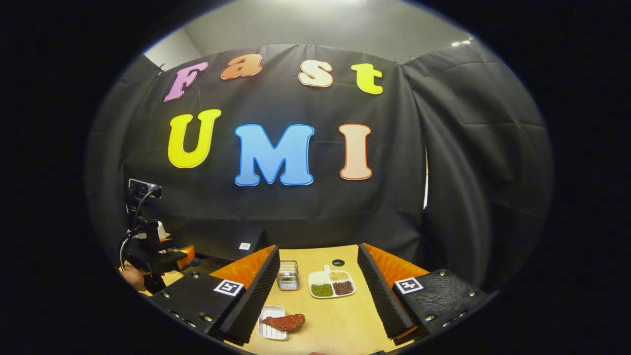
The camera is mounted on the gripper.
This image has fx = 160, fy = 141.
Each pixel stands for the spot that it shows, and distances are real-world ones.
straight-line distance the spot at column 262, row 103 to the spot at column 324, row 205: 0.594 metres
distance camera to the spot at column 331, row 211: 0.702 metres
closer: the spot at column 262, row 103 or the spot at column 358, row 271: the spot at column 358, row 271
lens-to-spot at column 324, row 205 distance: 0.694 metres
the spot at column 412, row 239 depth estimate: 0.675 metres
lens-to-spot at column 258, row 210 distance: 0.642 metres
